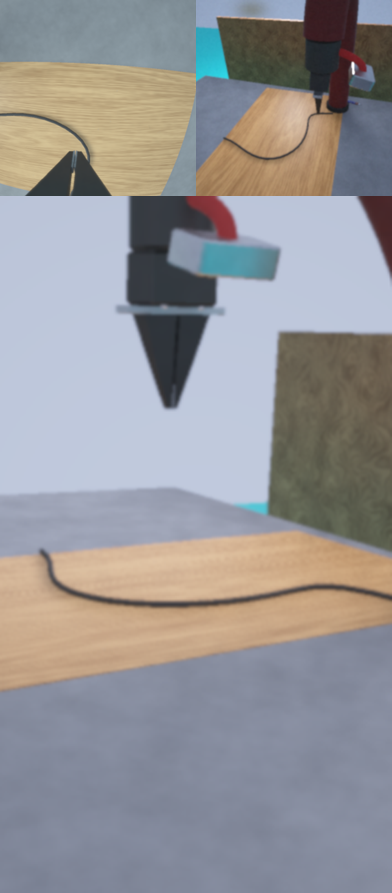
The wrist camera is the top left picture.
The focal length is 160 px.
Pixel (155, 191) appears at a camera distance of 38.4 cm.
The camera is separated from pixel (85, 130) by 31.7 cm.
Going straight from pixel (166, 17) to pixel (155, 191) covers 45.1 cm.
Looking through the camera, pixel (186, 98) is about 30.2 cm away.
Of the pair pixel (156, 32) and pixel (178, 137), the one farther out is pixel (178, 137).
